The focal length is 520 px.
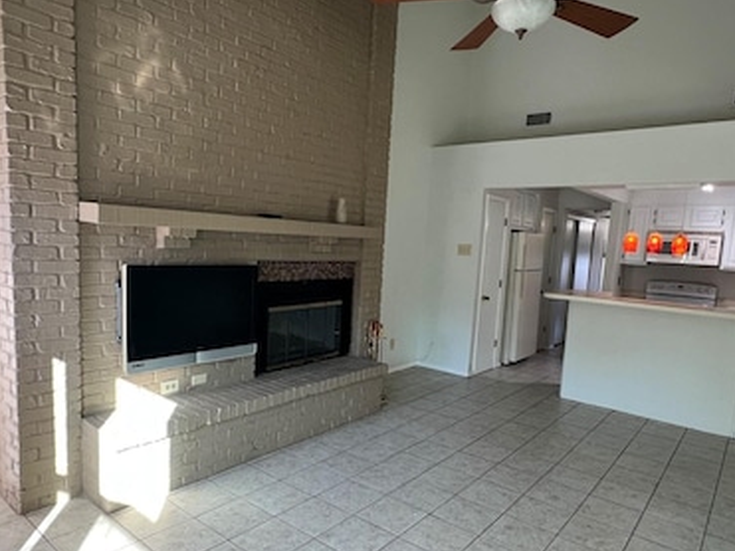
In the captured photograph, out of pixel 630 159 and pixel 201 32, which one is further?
pixel 630 159

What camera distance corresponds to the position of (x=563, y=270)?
7.62 m

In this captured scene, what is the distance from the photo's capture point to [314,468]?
3.31 meters

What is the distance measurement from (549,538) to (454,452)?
1073 mm

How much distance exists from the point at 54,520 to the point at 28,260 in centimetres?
135

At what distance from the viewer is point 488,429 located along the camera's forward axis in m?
4.18

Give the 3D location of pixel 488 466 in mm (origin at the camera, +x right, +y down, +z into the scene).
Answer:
(821, 1309, 3457)

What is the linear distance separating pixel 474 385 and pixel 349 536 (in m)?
3.18

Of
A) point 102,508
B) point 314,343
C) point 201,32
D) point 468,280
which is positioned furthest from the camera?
point 468,280

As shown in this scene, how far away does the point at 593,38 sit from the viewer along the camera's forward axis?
5.45 m

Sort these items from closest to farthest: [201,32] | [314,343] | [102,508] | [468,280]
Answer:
[102,508] → [201,32] → [314,343] → [468,280]

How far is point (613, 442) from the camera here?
406 cm

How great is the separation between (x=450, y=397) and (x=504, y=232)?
7.03 ft

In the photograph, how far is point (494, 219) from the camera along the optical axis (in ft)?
19.4

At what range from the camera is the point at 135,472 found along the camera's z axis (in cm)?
275

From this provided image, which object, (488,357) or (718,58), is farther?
(488,357)

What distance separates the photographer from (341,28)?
4591 millimetres

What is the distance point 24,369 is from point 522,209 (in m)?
5.38

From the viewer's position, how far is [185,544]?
2434mm

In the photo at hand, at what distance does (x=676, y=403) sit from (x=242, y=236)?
400 centimetres

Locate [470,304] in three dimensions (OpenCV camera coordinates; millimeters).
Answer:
(1164, 348, 5866)

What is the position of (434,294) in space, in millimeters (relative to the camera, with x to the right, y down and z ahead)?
(794, 246, 6120)

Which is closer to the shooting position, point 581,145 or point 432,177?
point 581,145
